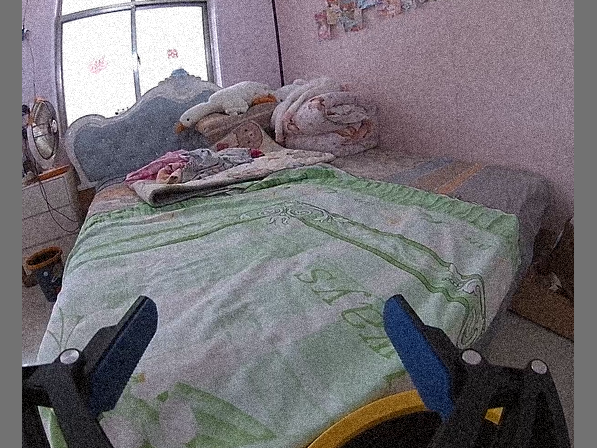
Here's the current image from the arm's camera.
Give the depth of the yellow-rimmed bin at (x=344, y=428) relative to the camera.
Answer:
Roughly 0.211 metres.
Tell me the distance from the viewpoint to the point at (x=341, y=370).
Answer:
Roughly 0.287 metres.
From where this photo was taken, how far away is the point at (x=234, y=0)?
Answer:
Roughly 2.049 metres.
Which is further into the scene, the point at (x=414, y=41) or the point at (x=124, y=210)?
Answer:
The point at (x=414, y=41).
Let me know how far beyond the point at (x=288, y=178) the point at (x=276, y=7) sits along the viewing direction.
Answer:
Roughly 1.130 metres.
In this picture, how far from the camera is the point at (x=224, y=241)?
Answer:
Roughly 0.616 metres.
